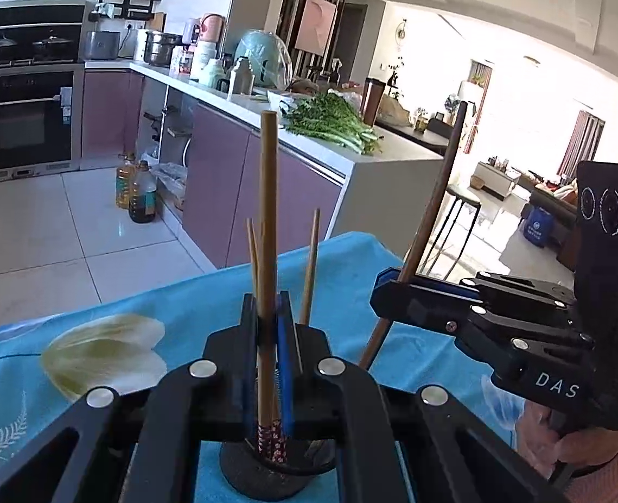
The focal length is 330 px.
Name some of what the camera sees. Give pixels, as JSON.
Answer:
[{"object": "black mesh holder", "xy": [261, 481]}, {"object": "light wooden chopstick", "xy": [269, 192]}]

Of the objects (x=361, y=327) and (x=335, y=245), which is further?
(x=335, y=245)

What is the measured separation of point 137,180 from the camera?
1568mm

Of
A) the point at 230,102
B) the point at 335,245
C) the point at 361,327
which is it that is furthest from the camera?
the point at 230,102

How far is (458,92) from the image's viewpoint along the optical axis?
202.48 inches

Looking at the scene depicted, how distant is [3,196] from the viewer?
1382 millimetres

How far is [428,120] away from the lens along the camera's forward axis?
2.52 m

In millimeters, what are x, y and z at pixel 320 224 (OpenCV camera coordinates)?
(32, -70, 876)

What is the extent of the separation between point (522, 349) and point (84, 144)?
2.46 m

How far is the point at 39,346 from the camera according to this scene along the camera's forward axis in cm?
23.1

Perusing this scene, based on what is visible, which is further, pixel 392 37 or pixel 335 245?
pixel 392 37

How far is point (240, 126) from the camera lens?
1.05 m

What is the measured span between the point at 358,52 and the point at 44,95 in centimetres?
380.2

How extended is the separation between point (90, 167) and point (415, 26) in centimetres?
466.9

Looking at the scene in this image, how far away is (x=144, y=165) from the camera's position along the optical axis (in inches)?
60.51

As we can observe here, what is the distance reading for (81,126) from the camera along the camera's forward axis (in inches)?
67.98

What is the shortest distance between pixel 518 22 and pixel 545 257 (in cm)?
272.4

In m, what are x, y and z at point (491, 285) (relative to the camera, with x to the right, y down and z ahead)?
(0.104, 0.021, 0.168)
